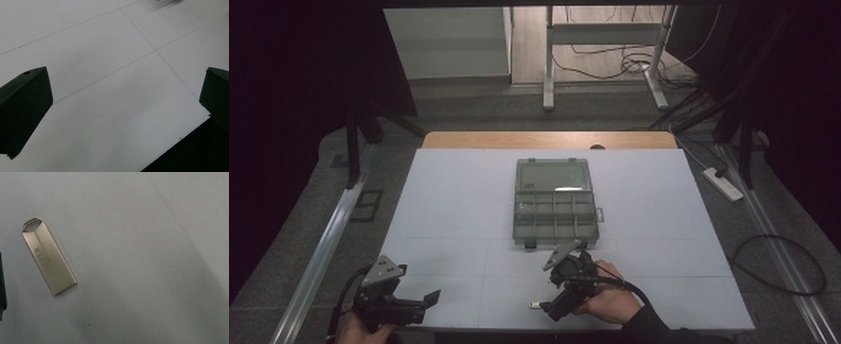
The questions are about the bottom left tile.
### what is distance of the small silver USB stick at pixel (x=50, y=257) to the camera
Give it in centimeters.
12.9 cm from the camera.

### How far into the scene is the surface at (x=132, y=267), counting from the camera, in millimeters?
128 mm or so.

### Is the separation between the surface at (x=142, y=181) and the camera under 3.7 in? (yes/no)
no

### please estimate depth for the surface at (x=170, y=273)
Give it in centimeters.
The surface at (x=170, y=273) sits about 12.7 cm away.

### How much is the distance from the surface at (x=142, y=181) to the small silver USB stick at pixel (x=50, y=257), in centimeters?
roughly 6.0 cm

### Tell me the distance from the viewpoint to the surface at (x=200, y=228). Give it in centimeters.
The depth is 12.9 cm.

